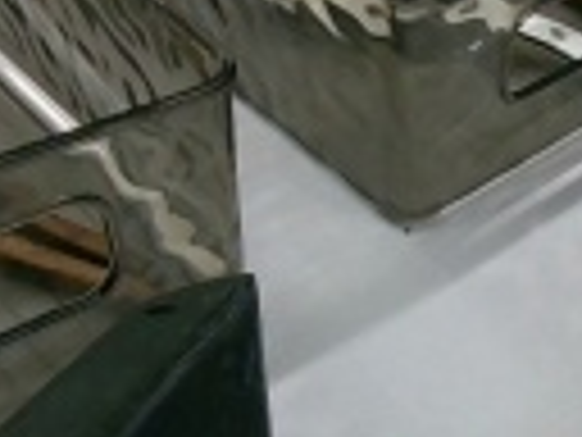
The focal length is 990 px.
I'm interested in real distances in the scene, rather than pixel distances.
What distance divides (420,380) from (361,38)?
9.0 centimetres

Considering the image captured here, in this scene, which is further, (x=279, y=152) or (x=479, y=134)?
(x=279, y=152)

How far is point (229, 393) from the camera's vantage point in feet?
0.294

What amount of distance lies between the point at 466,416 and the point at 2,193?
116mm

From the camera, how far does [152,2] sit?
0.244 metres

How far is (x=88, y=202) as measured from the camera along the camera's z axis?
0.722ft

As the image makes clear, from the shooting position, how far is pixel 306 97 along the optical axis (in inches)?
11.81

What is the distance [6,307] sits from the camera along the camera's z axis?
276mm

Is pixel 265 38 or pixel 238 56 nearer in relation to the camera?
pixel 265 38

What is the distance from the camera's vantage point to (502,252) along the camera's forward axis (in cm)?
28.4

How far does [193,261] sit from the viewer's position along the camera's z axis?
0.248m

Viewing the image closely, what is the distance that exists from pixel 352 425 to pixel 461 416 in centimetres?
2.7

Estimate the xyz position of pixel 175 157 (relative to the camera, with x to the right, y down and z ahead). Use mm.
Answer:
(-23, -13, 224)

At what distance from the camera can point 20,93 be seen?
334 mm

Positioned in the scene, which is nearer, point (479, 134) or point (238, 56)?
point (479, 134)

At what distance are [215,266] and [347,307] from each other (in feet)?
0.130

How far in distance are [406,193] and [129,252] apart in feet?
0.280

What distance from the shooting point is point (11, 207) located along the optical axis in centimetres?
20.8

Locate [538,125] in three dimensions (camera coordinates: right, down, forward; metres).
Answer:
(0.077, -0.029, 0.302)

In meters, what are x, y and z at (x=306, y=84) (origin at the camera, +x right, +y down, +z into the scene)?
(0.006, -0.039, 0.297)

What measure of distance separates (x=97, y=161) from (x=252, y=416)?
127 mm
